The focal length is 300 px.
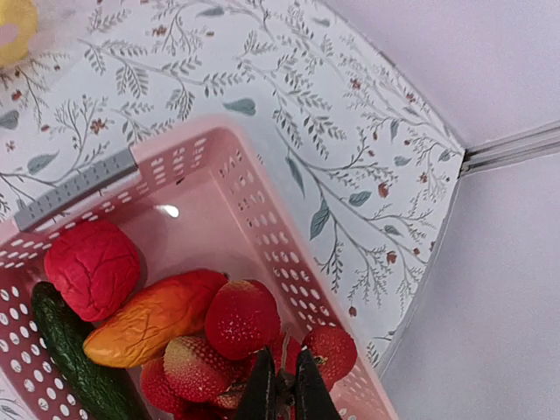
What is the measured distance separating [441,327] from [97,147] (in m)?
0.406

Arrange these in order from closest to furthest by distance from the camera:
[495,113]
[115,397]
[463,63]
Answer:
[115,397], [463,63], [495,113]

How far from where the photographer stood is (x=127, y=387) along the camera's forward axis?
0.170m

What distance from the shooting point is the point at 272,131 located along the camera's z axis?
272mm

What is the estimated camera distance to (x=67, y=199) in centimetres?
13.1

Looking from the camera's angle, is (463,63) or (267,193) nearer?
(267,193)

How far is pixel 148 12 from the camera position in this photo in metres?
0.236

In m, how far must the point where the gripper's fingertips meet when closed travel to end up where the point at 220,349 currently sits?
0.053

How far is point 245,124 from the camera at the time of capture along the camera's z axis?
10.34 inches

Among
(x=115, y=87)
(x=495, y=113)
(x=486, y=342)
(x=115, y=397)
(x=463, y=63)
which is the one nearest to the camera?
(x=115, y=397)

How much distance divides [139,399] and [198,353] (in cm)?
10.4

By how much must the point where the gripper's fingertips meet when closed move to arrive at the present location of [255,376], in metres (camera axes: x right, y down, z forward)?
(-0.008, -0.005, -0.019)

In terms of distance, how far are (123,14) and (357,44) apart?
0.902 ft

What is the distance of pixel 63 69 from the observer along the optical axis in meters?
0.202

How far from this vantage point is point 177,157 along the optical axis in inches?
7.09

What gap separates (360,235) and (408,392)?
19.7 cm

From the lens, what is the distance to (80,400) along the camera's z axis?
0.500ft

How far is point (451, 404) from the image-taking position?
0.742ft

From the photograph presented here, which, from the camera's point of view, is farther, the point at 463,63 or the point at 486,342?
the point at 463,63

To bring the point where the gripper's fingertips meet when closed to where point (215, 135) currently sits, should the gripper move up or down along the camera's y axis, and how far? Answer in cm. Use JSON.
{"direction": "up", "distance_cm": 9.7}

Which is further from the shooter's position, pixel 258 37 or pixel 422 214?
pixel 422 214

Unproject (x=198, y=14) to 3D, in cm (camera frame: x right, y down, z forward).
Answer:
(-8.6, -20.1, 25.6)

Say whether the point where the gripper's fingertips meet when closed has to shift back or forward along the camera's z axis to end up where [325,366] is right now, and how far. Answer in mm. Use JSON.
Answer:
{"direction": "forward", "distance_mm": 66}

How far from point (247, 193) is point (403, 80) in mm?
289

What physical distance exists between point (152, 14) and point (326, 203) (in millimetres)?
262

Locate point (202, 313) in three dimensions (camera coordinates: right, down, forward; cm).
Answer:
(-5.3, 7.1, 18.8)

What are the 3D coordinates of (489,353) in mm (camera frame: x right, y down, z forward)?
(215, 149, 231)
